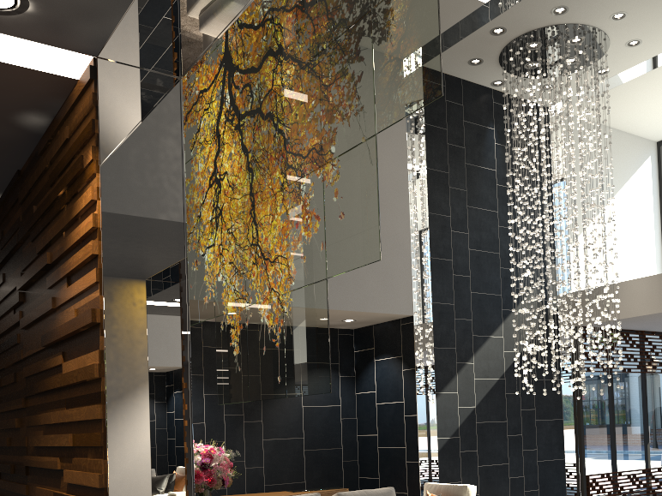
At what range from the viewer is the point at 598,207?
28.4ft

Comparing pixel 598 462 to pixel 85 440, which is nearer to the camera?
pixel 85 440

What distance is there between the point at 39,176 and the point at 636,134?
35.0 ft

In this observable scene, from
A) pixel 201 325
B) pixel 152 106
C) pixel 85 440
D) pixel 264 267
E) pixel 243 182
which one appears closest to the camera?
pixel 85 440

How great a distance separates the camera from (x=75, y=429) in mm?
2780

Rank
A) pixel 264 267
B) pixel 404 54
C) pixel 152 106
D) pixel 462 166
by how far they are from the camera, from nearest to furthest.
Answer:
1. pixel 152 106
2. pixel 404 54
3. pixel 264 267
4. pixel 462 166

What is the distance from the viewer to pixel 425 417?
867cm

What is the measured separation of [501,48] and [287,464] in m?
5.67

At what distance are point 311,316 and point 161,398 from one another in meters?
1.30

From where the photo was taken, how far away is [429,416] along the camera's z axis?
8.71 m

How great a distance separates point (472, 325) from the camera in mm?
9393

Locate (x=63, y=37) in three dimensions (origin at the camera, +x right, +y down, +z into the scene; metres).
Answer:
(-0.87, -0.67, 2.67)

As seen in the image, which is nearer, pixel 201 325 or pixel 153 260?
pixel 153 260

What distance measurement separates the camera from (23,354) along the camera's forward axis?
11.8 ft

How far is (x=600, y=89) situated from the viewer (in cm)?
1052

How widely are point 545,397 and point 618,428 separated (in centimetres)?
166

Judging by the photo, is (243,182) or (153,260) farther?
(243,182)

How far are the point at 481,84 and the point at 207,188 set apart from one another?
621 centimetres

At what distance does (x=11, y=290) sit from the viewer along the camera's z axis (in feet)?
12.8

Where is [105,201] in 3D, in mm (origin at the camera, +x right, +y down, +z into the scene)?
(-774, -148, 2686)

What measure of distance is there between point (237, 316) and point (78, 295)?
176cm

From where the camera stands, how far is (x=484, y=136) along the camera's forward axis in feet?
33.4

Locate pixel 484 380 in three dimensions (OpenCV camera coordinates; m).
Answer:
(1.98, 1.68, 9.32)
